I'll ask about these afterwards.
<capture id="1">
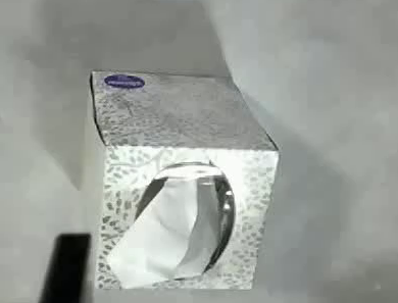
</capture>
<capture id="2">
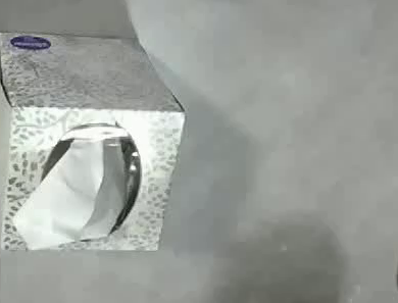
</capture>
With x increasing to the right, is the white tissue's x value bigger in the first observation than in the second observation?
yes

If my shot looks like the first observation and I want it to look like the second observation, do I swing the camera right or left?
right

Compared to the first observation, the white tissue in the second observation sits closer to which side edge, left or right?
left

